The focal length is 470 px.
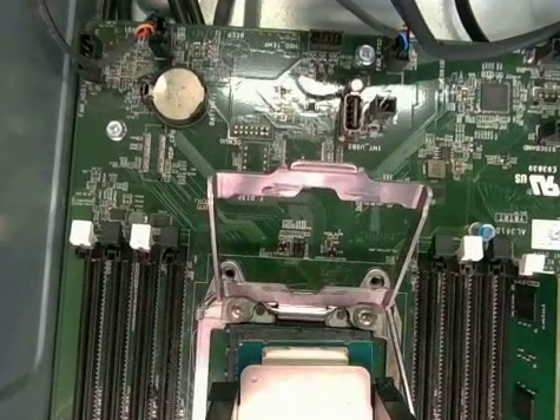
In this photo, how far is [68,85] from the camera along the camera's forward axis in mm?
174

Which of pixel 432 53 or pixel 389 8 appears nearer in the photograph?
pixel 432 53

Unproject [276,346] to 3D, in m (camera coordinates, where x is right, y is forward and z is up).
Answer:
(-0.001, 0.154, -0.045)

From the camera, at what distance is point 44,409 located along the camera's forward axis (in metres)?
0.169

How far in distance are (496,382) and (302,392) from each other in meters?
0.076

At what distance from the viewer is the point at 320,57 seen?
0.183m

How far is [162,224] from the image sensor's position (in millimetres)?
177

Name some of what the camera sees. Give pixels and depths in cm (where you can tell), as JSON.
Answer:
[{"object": "cover", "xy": [316, 185]}, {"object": "socket", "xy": [304, 340], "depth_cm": 15.5}]

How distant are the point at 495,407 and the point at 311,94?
0.445ft

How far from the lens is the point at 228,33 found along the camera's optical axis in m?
0.183

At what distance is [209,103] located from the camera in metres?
0.181

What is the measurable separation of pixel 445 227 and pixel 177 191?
10.3 cm

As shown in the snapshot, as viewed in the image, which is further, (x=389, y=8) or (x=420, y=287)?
(x=389, y=8)

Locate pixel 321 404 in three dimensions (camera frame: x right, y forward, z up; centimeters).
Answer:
(1.3, 14.9, -6.2)

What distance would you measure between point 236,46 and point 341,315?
110mm

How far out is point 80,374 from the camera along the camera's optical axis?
170 millimetres

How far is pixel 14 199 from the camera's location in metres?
0.145
